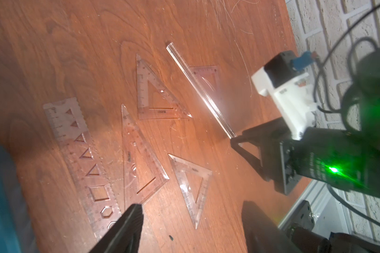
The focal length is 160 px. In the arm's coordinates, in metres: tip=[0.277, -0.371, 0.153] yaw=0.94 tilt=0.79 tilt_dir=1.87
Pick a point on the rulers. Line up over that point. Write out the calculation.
Rulers: pixel (140, 159)
Going straight down, the gripper lands at: (141, 169)
Error right in the picture ≈ -0.002 m
Error up in the picture ≈ 0.013 m
Picture right, in the arm's axes = (cos(yaw), sin(yaw)) = (cos(0.94), sin(0.94)) = (0.590, 0.808)
Picture up, in the arm's axes = (-sin(yaw), cos(yaw)) = (-0.808, 0.590)
Move = error right × picture right + error up × picture up = -0.002 × (0.590, 0.808) + 0.013 × (-0.808, 0.590) = (-0.012, 0.006) m
Goal = tip + move = (0.277, -0.371) + (-0.012, 0.006) = (0.265, -0.365) m
Length of the move = √((-0.012)² + 0.006²) = 0.013 m
Lined up already (within 0.02 m)? 0.013 < 0.02, so yes
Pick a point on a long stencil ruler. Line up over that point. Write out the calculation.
Long stencil ruler: pixel (80, 159)
Going straight down, the gripper lands at: (141, 169)
Error right in the picture ≈ -0.069 m
Error up in the picture ≈ 0.016 m
Picture right, in the arm's axes = (cos(yaw), sin(yaw)) = (cos(0.94), sin(0.94)) = (0.590, 0.808)
Picture up, in the arm's axes = (-sin(yaw), cos(yaw)) = (-0.808, 0.590)
Move = error right × picture right + error up × picture up = -0.069 × (0.590, 0.808) + 0.016 × (-0.808, 0.590) = (-0.054, -0.046) m
Goal = tip + move = (0.277, -0.371) + (-0.054, -0.046) = (0.223, -0.417) m
Length of the move = √((-0.054)² + (-0.046)²) = 0.071 m
Lined up already (within 0.02 m)? 0.071 ≥ 0.02, so no
